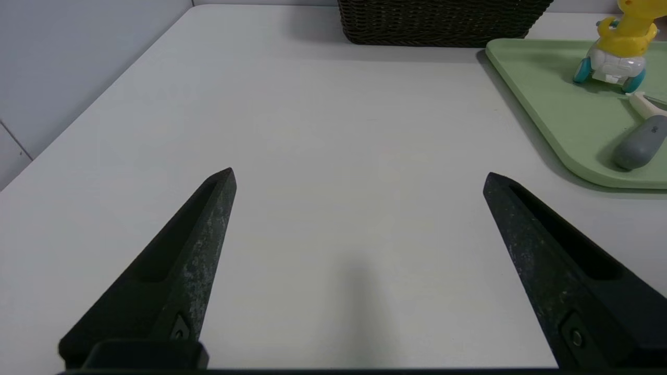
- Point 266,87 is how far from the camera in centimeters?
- 35.6 cm
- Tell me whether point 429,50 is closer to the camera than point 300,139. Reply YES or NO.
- NO
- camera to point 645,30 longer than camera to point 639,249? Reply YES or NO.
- YES
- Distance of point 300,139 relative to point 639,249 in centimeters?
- 25.1 cm
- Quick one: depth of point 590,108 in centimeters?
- 33.2 cm
